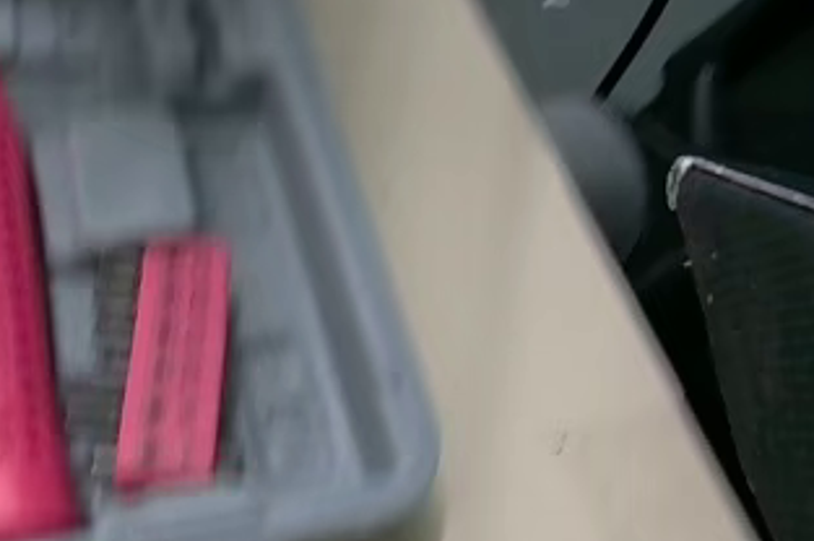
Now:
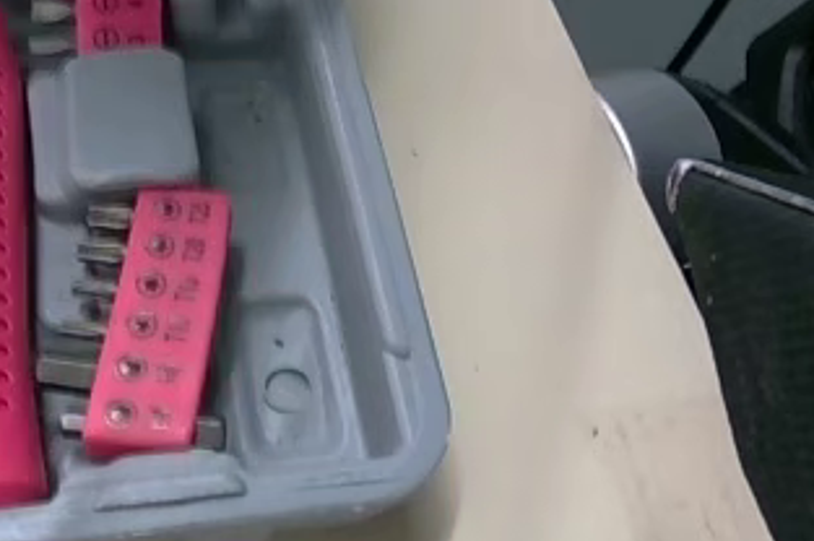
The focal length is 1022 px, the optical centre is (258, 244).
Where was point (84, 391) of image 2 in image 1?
[110, 435]
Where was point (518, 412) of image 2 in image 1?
[495, 429]
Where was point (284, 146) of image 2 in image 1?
[269, 194]
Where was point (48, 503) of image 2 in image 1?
[83, 538]
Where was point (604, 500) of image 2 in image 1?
[576, 504]
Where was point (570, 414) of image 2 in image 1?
[542, 428]
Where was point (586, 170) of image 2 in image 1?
[541, 202]
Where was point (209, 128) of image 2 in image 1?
[198, 180]
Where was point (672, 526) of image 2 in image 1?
[637, 524]
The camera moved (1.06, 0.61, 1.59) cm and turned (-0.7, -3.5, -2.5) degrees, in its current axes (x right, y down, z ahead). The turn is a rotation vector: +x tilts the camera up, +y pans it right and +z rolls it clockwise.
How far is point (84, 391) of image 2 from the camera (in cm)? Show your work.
In image 1: (110, 435)
Lens distortion: small
Corrected for the turn = (110, 435) rotated by (0.7, 3.5, 2.5) degrees = (166, 416)
Parallax in x = 166 − 84 = 82 px
Pixels from centre = 166 − 258 = -92 px
Depth = (focal length × move right − pixels from centre × move ahead) / parallax = (1022 × 1.06 − (-92) × 1.59) / 82 = (1083.32 − (-146.28)) / 82 = 1229.6 / 82 = 15.0 cm
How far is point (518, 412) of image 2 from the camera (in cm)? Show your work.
In image 1: (495, 429)
Lens distortion: small
Corrected for the turn = (495, 429) rotated by (0.7, 3.5, 2.5) degrees = (553, 431)
Parallax in x = 553 − 518 = 35 px
Pixels from centre = 553 − 258 = 295 px
Depth = (focal length × move right − pixels from centre × move ahead) / parallax = (1022 × 1.06 − 295 × 1.59) / 35 = (1083.32 − 469.05) / 35 = 614.27 / 35 = 17.6 cm
